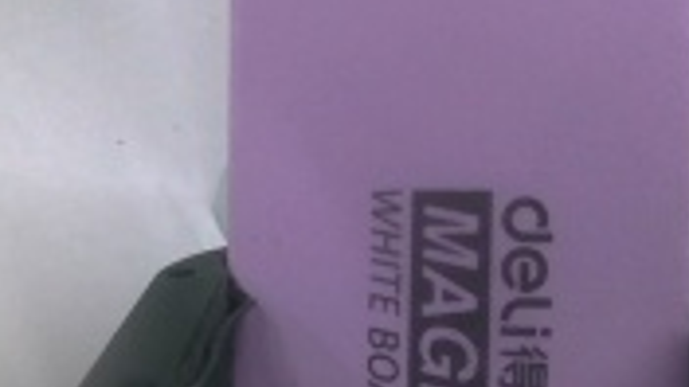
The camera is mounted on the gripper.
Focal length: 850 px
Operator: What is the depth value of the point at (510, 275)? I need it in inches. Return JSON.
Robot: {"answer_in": 3.0}
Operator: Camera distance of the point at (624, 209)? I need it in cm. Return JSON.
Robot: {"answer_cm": 7.5}
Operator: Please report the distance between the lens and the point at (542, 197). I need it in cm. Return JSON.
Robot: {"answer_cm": 7.7}
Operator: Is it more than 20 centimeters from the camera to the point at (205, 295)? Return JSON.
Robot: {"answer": false}
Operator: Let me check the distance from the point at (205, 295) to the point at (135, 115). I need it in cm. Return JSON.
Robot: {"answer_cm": 12.8}
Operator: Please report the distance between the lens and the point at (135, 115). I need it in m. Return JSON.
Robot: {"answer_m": 0.202}
